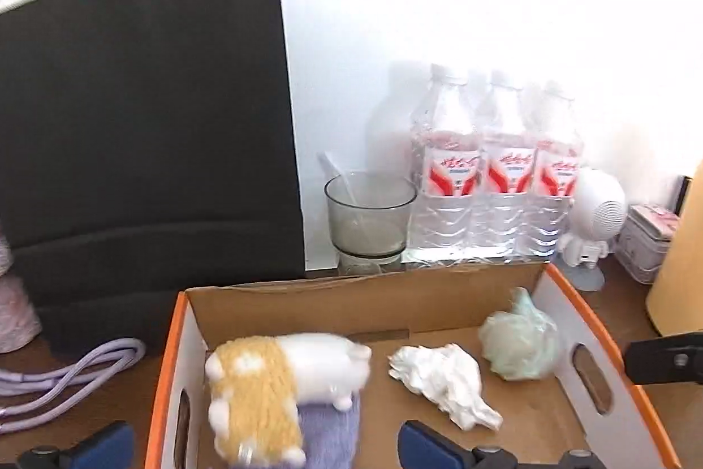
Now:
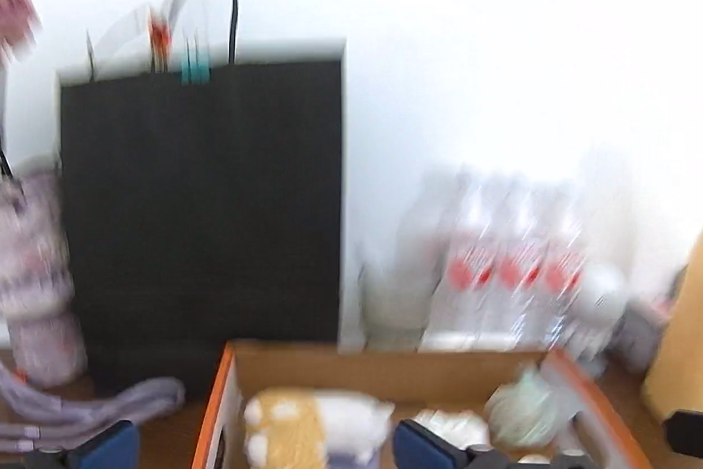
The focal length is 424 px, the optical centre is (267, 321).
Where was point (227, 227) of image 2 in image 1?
[160, 161]
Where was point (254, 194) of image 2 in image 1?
[186, 119]
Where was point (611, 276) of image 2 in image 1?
[609, 185]
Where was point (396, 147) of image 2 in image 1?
[355, 44]
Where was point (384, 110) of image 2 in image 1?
[337, 3]
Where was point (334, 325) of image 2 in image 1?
[299, 249]
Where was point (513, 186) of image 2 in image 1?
[495, 84]
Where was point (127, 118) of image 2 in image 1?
[30, 59]
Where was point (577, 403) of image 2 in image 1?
[576, 333]
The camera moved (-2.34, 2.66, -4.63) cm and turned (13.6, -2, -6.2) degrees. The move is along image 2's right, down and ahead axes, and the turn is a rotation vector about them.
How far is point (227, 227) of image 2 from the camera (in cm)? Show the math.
Same point in image 1: (160, 161)
Lens distortion: too large to triangulate
Depth ≈ 34.3 cm
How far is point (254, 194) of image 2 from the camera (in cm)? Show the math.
Same point in image 1: (186, 119)
Lens distortion: too large to triangulate
Depth ≈ 32.8 cm
